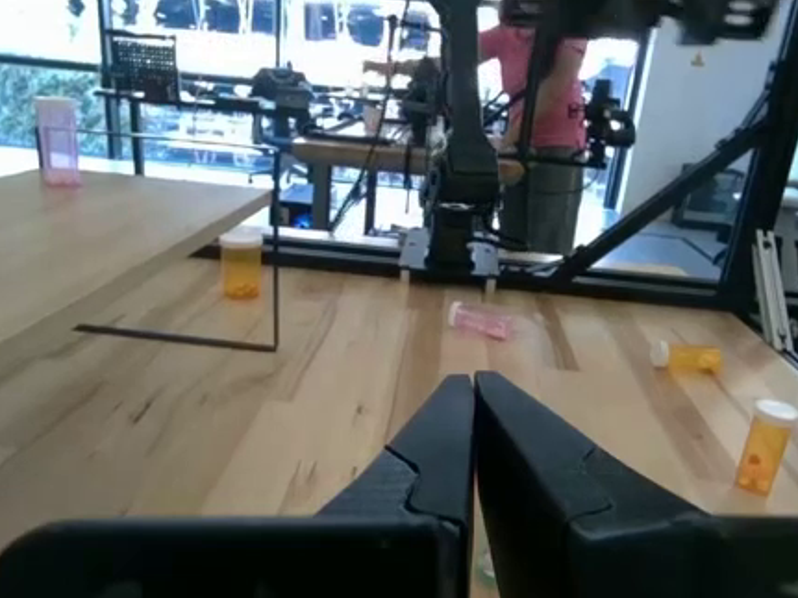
In its own frame, the gripper should go toward the orange medicine bottle at pixel (776,417) by 22.0 centimetres right and 14.9 centimetres down.
The along-axis distance from the fingertips to the orange medicine bottle at pixel (776,417) works out to 23.6 centimetres.
